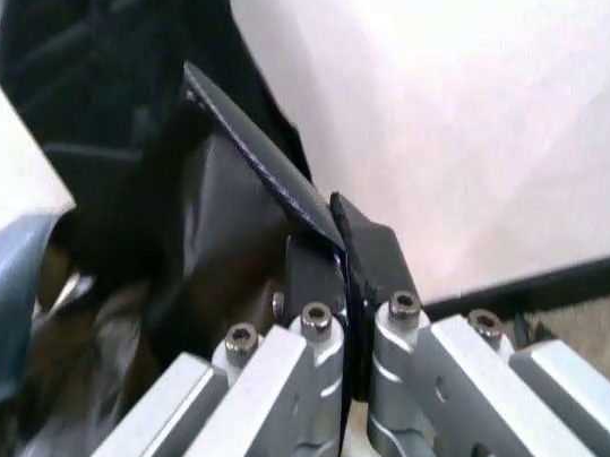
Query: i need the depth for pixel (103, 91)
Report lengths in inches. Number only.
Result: 12
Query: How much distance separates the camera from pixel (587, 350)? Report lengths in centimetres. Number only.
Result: 44
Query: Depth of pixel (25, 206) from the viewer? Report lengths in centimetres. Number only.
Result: 45
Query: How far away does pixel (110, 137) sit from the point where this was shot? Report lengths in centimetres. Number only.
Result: 32
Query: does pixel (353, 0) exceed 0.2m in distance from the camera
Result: yep
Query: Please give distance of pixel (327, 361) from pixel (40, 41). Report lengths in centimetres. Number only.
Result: 34
